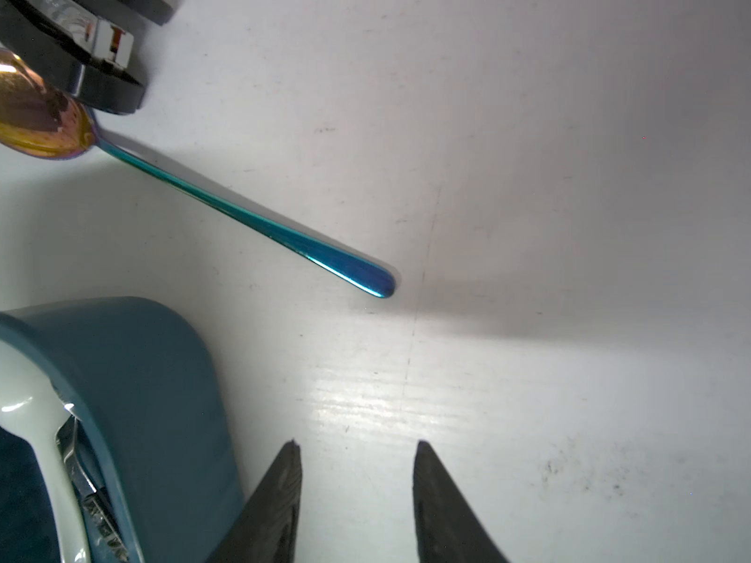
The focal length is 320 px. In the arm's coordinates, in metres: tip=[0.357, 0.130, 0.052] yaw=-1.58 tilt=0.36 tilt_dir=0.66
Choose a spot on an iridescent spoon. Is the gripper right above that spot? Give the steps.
Iridescent spoon: at (17, 108)
Where the gripper would land: (371, 383)
Error right in the picture ≈ -0.152 m
Error up in the picture ≈ 0.109 m
Picture right, in the arm's axes = (cos(yaw), sin(yaw)) = (cos(-1.58), sin(-1.58)) = (-0.009, -1.000)
Picture up, in the arm's axes = (-sin(yaw), cos(yaw)) = (1.000, -0.009)
Move = error right × picture right + error up × picture up = -0.152 × (-0.009, -1.000) + 0.109 × (1.000, -0.009) = (0.110, 0.151) m
New position = tip + move = (0.357, 0.130) + (0.110, 0.151) = (0.467, 0.281) m
Distance to move = √(0.110² + 0.151²) = 0.187 m
Lined up (within 0.02 m)? 0.187 ≥ 0.02, so no
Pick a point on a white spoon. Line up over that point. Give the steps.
White spoon: at (23, 405)
Where the gripper would land: (371, 383)
Error right in the picture ≈ -0.180 m
Error up in the picture ≈ -0.024 m
Picture right, in the arm's axes = (cos(yaw), sin(yaw)) = (cos(-1.58), sin(-1.58)) = (-0.009, -1.000)
Picture up, in the arm's axes = (-sin(yaw), cos(yaw)) = (1.000, -0.009)
Move = error right × picture right + error up × picture up = -0.180 × (-0.009, -1.000) + (-0.024) × (1.000, -0.009) = (-0.022, 0.180) m
New position = tip + move = (0.357, 0.130) + (-0.022, 0.180) = (0.335, 0.310) m
Distance to move = √((-0.022)² + 0.180²) = 0.181 m
Lined up before moving (within 0.02 m)? 0.181 ≥ 0.02, so no
